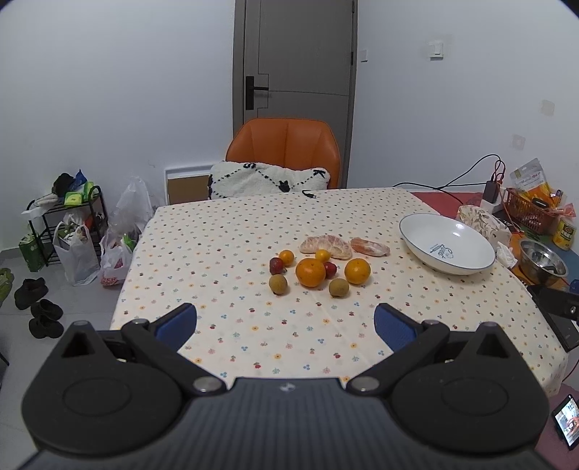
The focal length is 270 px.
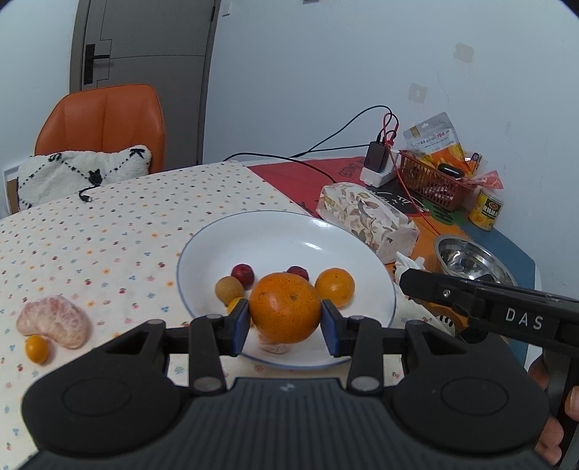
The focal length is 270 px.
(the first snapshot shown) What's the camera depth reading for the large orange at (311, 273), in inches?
14.5 inches
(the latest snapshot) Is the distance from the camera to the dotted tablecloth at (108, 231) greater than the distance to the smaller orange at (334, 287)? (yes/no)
Yes
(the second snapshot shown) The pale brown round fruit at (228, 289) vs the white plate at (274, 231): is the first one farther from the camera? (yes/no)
No
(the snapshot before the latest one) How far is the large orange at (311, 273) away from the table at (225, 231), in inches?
8.9 inches
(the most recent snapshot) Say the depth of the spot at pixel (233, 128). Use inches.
54.3 inches
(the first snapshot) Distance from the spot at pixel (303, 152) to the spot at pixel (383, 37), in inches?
42.1 inches
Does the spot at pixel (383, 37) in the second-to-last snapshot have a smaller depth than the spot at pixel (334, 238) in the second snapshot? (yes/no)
No
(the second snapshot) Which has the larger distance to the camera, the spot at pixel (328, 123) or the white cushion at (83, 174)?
The spot at pixel (328, 123)
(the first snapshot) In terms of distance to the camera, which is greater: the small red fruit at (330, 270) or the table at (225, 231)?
The table
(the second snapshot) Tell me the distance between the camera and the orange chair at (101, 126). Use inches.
26.1 inches
